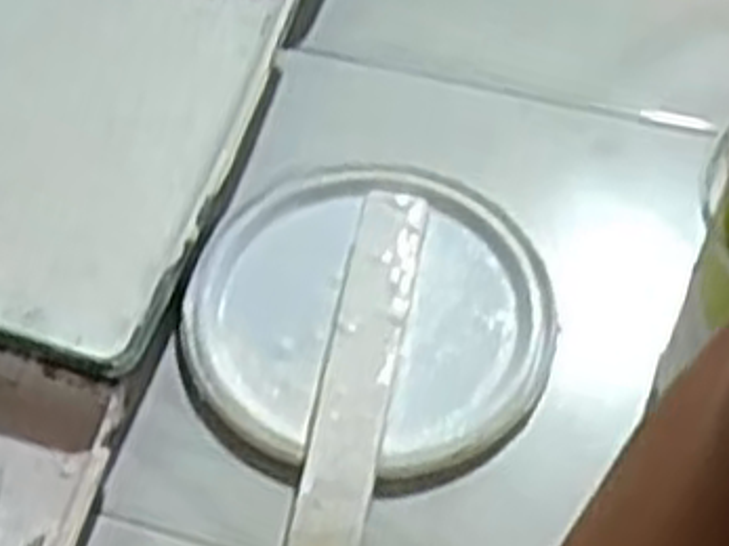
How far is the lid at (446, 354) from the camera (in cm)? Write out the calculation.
Edges: (178, 326), (558, 326)
Actual size ≈ 18.3 cm
Apparent size = 558 - 178 = 380 px
Focal length ≈ 1410 px
Depth = focal length * actual size / apparent size = 1410 * 18.3 / 380 = 67.9 cm
